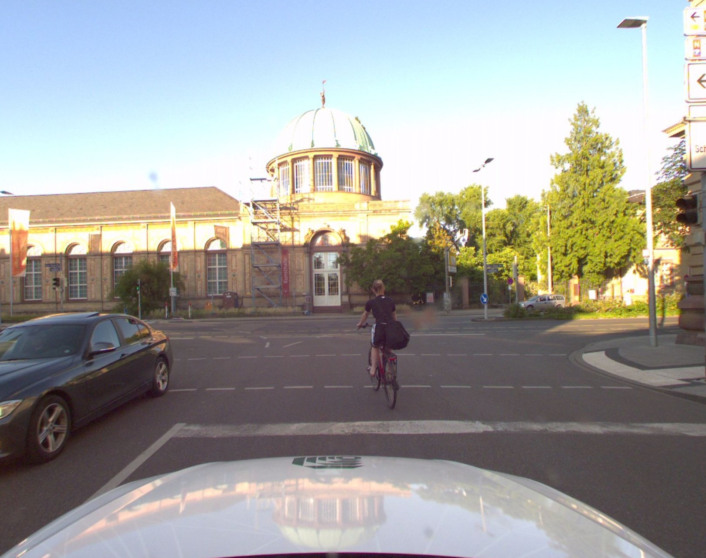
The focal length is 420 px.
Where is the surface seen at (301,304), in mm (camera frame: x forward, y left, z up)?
(40597, 5262, -2426)

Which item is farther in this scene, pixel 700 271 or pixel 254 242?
pixel 254 242

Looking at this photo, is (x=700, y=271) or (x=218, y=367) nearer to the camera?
(x=218, y=367)

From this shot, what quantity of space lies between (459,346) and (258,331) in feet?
34.1

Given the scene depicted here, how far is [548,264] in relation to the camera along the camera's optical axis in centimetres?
4415

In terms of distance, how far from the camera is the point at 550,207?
44.9 metres

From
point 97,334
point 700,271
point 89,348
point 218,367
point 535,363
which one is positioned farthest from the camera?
point 700,271

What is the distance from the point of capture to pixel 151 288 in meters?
37.4

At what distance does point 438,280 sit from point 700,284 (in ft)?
107

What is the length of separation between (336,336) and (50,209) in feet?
146

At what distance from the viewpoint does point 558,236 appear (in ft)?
141

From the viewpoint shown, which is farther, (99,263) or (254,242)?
(99,263)

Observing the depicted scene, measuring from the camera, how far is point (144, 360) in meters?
6.03

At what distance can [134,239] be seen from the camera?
41.4 metres

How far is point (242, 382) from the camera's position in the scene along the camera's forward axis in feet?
25.0

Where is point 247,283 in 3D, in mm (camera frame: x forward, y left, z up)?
(40392, 10525, -407)

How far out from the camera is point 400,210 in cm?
4132

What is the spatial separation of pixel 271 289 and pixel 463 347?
29.7m

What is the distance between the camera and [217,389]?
276 inches

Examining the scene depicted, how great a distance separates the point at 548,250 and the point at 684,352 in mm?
34699

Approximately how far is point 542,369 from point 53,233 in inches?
1878

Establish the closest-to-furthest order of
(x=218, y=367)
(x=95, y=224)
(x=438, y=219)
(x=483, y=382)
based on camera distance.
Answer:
1. (x=483, y=382)
2. (x=218, y=367)
3. (x=95, y=224)
4. (x=438, y=219)

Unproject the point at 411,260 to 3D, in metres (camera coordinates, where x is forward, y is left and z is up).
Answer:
(36.71, -4.70, 1.56)
